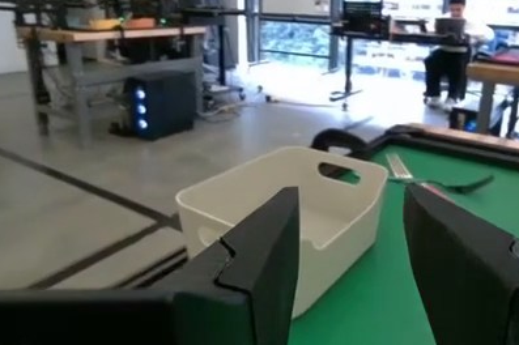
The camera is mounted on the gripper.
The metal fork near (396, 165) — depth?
67.7 cm
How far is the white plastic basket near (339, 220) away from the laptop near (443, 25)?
410.7 cm
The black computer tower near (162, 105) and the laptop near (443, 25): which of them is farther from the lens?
the laptop
